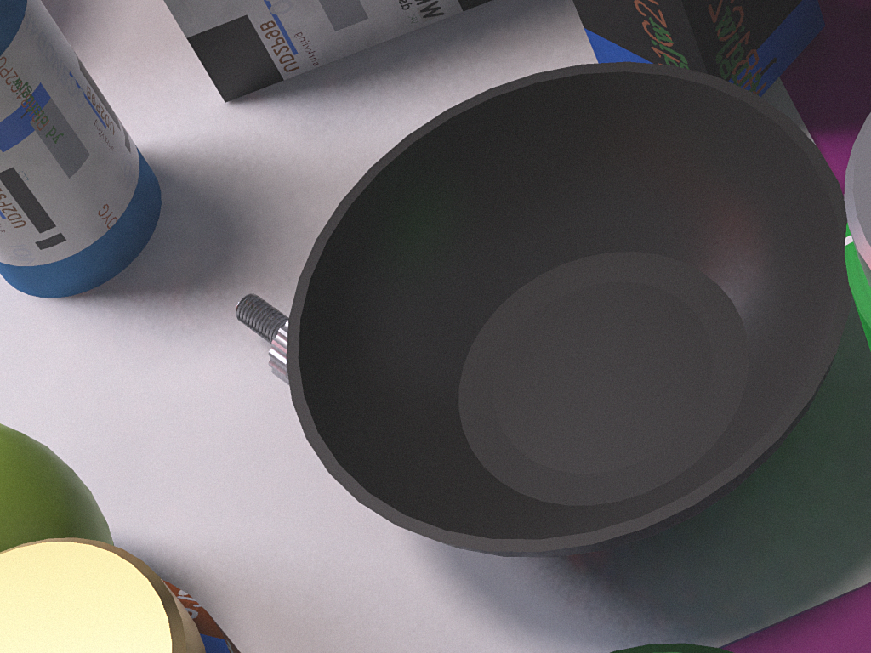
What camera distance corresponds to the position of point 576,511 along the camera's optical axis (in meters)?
0.583

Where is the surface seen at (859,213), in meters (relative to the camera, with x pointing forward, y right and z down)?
(0.478, 0.079, -0.021)

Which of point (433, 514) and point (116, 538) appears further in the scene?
point (116, 538)

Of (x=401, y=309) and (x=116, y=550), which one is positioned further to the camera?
(x=401, y=309)

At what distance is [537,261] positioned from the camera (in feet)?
2.054

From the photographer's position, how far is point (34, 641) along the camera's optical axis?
0.475 m

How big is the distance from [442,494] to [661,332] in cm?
6.6

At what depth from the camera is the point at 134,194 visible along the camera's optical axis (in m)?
0.669

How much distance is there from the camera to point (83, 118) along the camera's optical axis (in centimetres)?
64.4

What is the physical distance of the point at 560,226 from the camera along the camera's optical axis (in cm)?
62.6

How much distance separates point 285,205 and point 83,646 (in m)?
0.221

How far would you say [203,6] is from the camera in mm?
668

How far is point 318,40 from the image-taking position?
685 millimetres

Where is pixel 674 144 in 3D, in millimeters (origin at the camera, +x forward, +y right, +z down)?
(612, 57, -43)

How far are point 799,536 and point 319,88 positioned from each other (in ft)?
0.651

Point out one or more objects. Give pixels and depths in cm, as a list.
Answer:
- bowl [571, 309]: 61.8 cm

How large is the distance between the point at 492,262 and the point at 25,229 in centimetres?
12.1

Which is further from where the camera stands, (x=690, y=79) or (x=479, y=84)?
(x=479, y=84)
